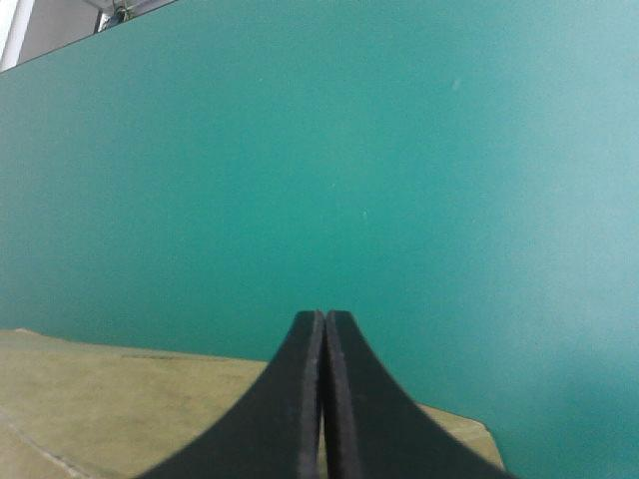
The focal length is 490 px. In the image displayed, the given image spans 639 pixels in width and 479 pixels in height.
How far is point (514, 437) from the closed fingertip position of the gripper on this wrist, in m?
0.143

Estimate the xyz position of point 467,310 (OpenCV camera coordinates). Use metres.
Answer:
(0.073, 0.047, 0.244)

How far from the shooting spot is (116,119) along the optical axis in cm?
50.8

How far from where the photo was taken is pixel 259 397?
0.080 metres

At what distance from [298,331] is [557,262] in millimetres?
165

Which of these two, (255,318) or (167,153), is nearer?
(255,318)

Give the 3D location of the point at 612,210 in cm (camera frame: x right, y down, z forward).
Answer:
(12.8, -0.3, 21.7)

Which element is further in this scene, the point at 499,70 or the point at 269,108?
the point at 269,108

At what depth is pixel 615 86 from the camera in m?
0.230

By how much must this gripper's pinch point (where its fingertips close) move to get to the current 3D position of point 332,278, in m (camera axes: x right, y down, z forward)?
(0.007, 0.006, 0.175)

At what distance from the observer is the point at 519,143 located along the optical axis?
250 millimetres

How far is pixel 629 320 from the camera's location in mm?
203

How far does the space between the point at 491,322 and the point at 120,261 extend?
32.7cm

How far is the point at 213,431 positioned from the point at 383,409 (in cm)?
2.6

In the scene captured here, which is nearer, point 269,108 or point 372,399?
point 372,399

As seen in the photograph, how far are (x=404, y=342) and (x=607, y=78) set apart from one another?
6.34 inches

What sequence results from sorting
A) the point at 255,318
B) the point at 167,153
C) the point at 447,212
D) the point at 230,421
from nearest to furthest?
the point at 230,421, the point at 447,212, the point at 255,318, the point at 167,153

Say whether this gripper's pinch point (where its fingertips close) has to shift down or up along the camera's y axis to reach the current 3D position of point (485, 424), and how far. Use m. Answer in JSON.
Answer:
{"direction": "down", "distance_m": 0.063}

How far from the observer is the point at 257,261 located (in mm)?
340

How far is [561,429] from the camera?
0.682 ft

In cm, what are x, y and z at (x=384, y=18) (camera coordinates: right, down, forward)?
(4.4, -13.0, 32.5)

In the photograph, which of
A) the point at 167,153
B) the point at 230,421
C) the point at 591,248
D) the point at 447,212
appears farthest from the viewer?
the point at 167,153

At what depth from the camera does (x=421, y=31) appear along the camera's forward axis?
1.000 feet

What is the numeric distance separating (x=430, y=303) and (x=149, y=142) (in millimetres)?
318

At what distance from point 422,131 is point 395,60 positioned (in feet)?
0.184

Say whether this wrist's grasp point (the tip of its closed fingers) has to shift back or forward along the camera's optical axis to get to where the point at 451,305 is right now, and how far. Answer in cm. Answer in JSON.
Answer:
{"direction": "forward", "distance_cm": 12.7}

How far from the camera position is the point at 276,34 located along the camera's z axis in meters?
0.391
